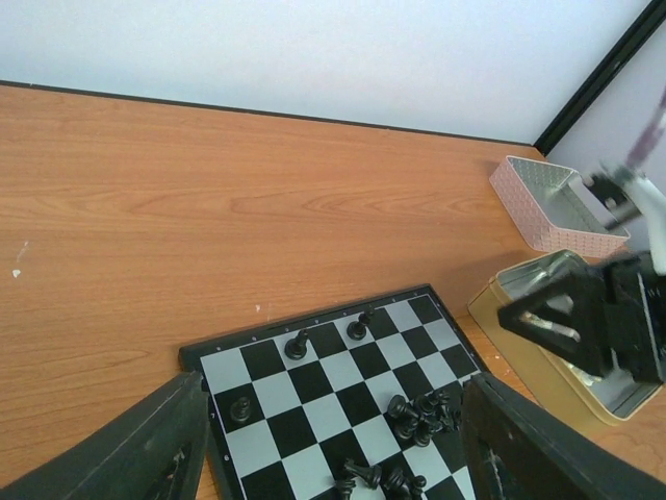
how much farther the surface at (218, 75) is than the surface at (41, 151):
15.8 centimetres
further back: the surface at (480, 192) or the surface at (608, 100):
The surface at (608, 100)
the surface at (97, 342) depth:
32.5 centimetres
dist the surface at (97, 342) to the surface at (480, 192):
58.6 centimetres
depth of the surface at (34, 44):
49.5 centimetres
measured depth of the surface at (461, 19):
63.6 centimetres
